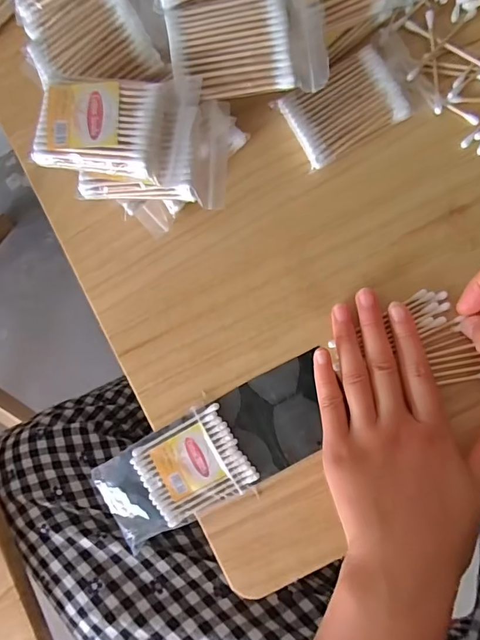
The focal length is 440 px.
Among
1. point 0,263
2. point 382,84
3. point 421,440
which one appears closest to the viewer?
point 421,440

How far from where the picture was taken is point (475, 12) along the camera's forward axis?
300 millimetres

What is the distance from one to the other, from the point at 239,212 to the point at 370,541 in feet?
0.721

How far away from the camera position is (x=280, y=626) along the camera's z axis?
0.301 m

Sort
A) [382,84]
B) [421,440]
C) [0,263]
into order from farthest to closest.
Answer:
[0,263] > [382,84] > [421,440]

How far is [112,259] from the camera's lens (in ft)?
1.077

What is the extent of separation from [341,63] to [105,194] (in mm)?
182

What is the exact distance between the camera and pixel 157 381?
315 millimetres

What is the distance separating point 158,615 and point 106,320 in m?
0.207

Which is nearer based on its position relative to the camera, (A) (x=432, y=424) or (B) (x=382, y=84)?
(A) (x=432, y=424)

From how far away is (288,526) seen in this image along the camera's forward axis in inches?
11.47

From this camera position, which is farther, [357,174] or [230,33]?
[357,174]

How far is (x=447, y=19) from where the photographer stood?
303 millimetres

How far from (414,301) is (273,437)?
13.0cm

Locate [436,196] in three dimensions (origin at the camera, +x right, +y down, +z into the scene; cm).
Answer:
(13.0, -8.2, 29.3)

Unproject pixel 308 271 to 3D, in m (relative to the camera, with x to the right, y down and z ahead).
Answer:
(0.047, -0.033, 0.301)

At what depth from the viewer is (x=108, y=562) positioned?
12.73 inches

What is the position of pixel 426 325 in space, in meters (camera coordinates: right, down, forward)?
(0.120, 0.004, 0.285)

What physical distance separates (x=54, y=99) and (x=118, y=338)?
15.6 cm

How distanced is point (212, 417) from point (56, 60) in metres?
0.249

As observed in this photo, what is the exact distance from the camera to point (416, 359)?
273 millimetres

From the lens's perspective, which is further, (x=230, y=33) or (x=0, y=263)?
(x=0, y=263)

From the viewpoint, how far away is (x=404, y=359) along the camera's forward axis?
0.275m
